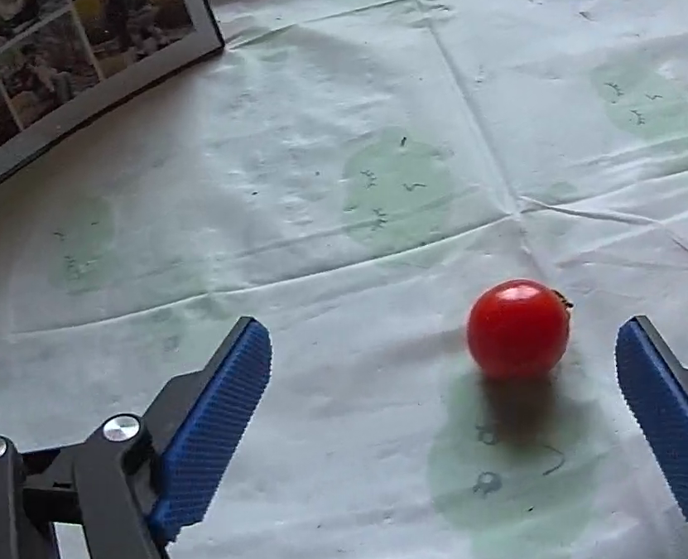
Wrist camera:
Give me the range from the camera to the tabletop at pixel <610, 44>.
0.222 m, roughly.
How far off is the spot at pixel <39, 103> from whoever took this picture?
Looks like 0.273 m.
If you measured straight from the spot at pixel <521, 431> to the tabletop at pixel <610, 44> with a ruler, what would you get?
Roughly 0.209 m in a straight line.
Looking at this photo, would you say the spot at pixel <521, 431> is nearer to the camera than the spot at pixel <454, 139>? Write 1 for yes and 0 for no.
1
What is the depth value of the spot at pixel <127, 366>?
That's 0.181 m.
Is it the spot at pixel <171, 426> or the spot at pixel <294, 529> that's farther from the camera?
The spot at pixel <294, 529> is farther.
